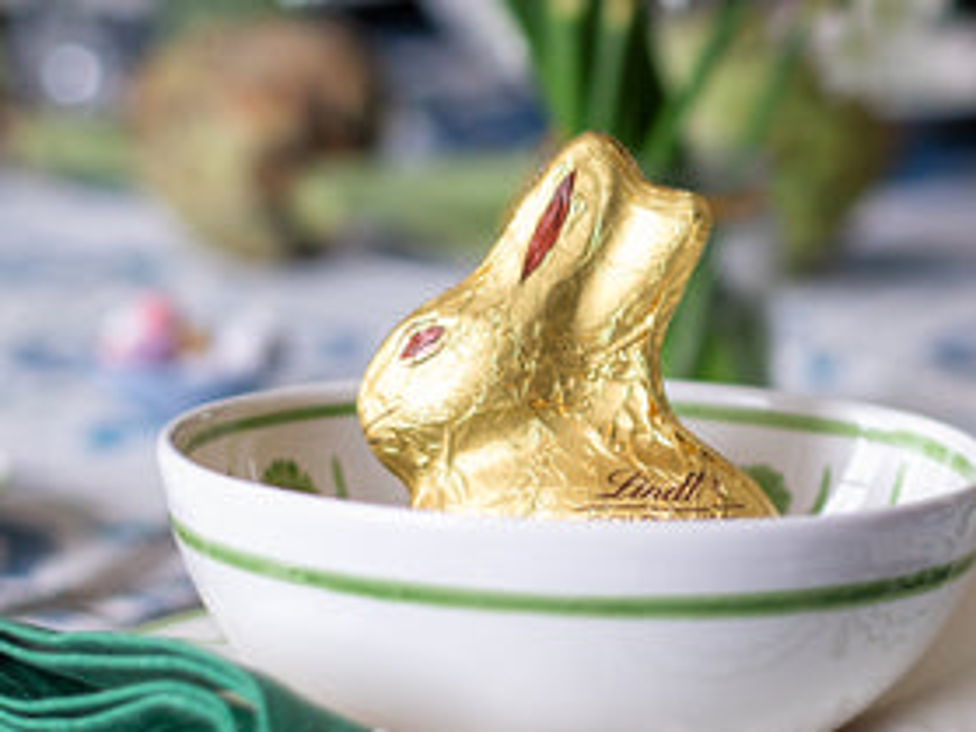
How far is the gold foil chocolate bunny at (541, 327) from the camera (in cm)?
48.1
